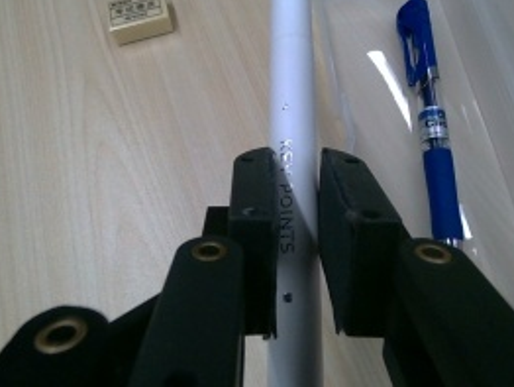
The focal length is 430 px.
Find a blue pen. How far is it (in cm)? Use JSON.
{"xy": [412, 14], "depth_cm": 21.2}
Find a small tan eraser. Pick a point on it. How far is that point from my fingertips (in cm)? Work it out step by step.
Where the fingertips would meet: pixel (286, 176), depth ≈ 11.2 cm
Small tan eraser: pixel (138, 12), depth ≈ 22.5 cm
Ahead = object depth − fingertip depth = 22.5 − 11.2 = 11.3 cm
Right of the fingertips ≈ -6.9 cm
Down from the fingertips ≈ -8.0 cm
Distance = √(ahead² + right² + down²) = √(11.3² + (-6.9)² + (-8.0)²) = 15.5 cm
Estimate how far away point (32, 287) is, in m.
0.179
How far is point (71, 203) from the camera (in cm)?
19.4
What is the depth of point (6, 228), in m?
0.191
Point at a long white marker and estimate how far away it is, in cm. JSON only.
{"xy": [295, 350], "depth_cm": 7.7}
